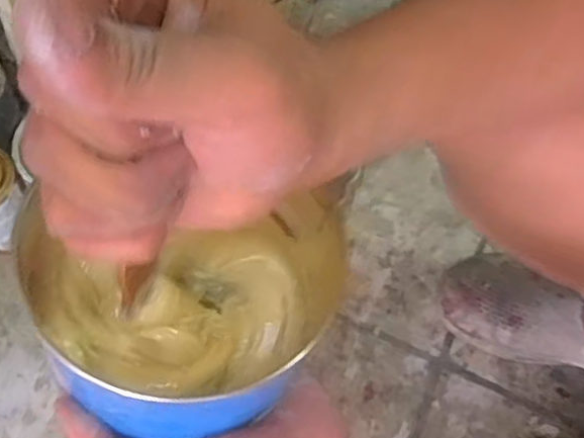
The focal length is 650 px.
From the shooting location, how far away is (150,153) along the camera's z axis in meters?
0.163

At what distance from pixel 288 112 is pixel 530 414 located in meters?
0.663

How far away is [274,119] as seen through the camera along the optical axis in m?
0.157

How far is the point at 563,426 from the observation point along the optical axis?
2.398 feet

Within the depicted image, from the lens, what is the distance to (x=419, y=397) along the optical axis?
0.718 meters

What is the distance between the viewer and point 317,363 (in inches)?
28.13

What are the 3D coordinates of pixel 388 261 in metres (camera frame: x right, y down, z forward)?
(0.106, 0.049, 0.777)

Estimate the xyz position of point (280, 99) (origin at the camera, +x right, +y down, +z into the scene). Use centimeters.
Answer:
(-0.4, -2.9, 15.8)

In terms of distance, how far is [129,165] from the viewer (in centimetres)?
16.1

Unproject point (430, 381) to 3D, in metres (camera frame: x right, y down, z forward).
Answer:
(0.144, 0.175, 0.727)

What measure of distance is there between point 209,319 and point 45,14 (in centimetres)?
17.5

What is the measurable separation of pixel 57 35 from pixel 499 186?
0.307 meters

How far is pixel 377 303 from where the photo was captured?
0.752 metres

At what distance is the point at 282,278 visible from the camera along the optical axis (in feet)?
0.932

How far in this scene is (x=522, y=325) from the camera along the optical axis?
2.315 ft
